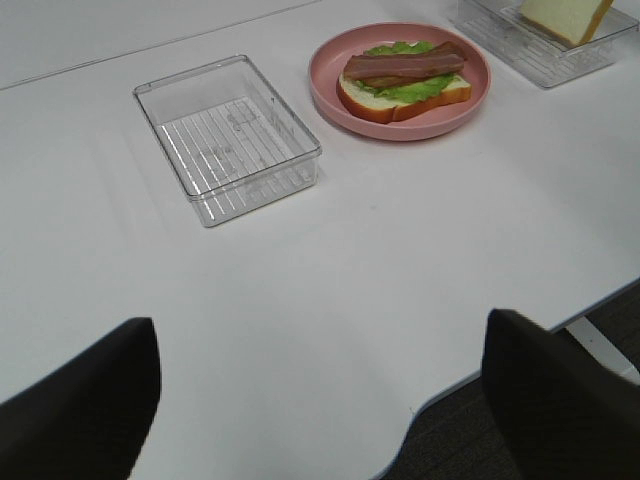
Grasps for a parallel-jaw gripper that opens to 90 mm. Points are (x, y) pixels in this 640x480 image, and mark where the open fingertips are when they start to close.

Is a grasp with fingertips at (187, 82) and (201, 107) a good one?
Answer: Yes

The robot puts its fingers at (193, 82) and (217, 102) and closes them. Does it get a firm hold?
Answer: Yes

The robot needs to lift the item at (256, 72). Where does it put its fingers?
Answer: [[257, 121], [299, 111]]

